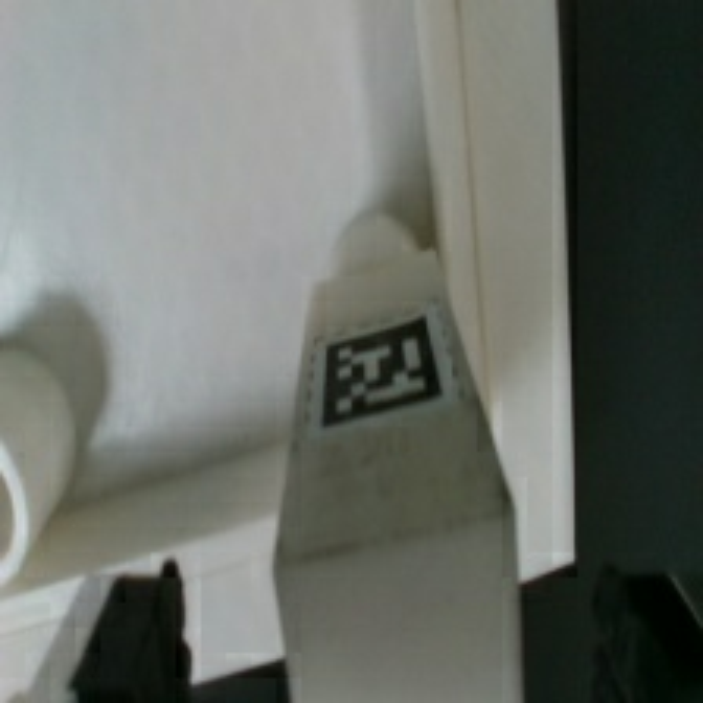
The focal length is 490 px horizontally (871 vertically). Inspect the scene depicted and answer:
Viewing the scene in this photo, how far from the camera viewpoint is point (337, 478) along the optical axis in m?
0.070

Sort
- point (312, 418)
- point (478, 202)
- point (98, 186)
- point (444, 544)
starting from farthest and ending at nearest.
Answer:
1. point (98, 186)
2. point (478, 202)
3. point (312, 418)
4. point (444, 544)

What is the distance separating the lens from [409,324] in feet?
0.319

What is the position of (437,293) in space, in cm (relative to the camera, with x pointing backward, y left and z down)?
(-10.4, -1.7, -0.6)

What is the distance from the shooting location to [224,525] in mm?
136

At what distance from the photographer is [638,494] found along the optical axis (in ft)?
0.541

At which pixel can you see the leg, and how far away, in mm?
(393, 472), 68 mm

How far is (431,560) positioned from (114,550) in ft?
0.370

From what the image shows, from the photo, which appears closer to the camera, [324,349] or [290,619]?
[290,619]

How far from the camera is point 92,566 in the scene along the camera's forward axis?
138 mm

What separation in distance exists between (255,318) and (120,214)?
4.1cm

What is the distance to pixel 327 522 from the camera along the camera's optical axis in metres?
0.064

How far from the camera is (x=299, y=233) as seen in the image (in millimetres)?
143

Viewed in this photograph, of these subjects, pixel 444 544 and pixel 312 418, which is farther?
pixel 312 418

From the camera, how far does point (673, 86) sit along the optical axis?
0.450 feet

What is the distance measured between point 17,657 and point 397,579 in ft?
0.442

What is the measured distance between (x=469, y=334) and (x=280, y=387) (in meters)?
0.060

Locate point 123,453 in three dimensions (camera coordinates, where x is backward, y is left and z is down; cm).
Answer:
(-15.6, 7.3, 1.9)
